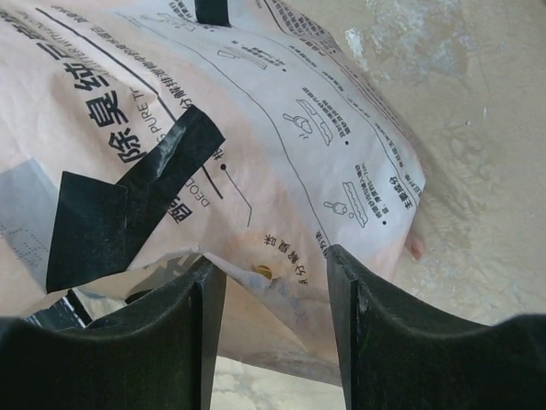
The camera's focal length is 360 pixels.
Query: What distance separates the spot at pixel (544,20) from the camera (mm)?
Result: Roughly 237 millimeters.
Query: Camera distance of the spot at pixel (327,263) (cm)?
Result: I'd estimate 14.5 centimeters.
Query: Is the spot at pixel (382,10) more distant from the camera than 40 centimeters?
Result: No
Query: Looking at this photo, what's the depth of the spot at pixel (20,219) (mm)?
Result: Close to 97 millimeters.
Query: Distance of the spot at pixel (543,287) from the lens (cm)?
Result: Looks like 26.0 centimeters.
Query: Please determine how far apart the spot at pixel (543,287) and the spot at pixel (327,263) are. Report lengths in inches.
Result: Roughly 8.5 inches.
